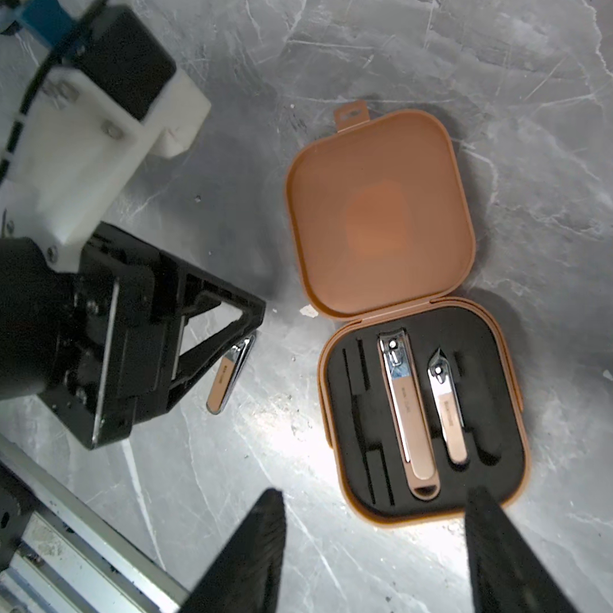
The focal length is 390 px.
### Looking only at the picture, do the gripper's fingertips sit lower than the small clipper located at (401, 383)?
Yes.

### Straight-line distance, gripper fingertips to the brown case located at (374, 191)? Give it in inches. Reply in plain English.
The gap between the jaw tips and the brown case located at (374, 191) is about 7.0 inches.

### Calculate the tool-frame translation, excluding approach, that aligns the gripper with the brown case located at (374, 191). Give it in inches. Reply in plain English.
The sideways and vertical offset from the gripper's axis to the brown case located at (374, 191) is 0.4 inches right and 1.3 inches up.

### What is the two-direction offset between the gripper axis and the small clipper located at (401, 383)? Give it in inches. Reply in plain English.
Aligning the claw with the small clipper located at (401, 383) in gripper coordinates takes 1.0 inches right and 2.0 inches down.

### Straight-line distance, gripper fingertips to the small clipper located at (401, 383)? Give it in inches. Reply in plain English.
The gap between the jaw tips and the small clipper located at (401, 383) is about 4.9 inches.

